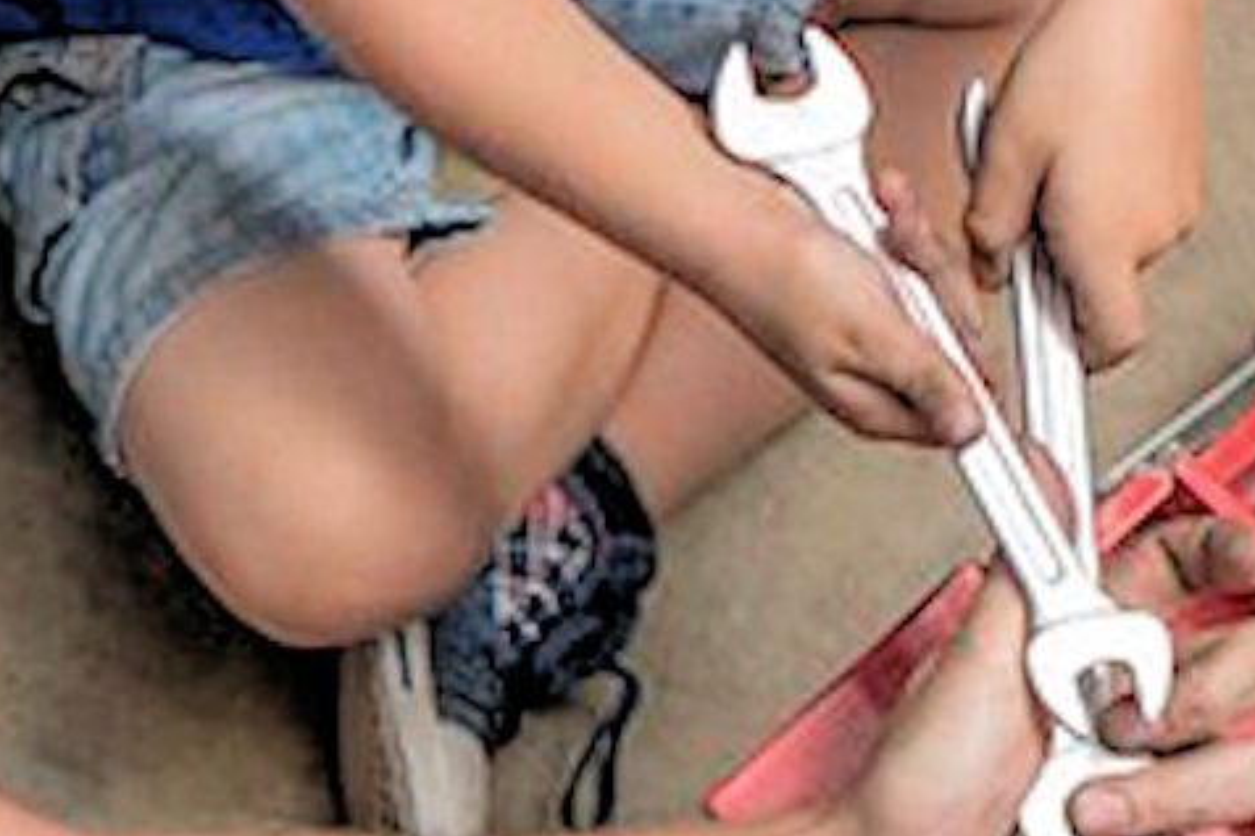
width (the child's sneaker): 7 centimetres
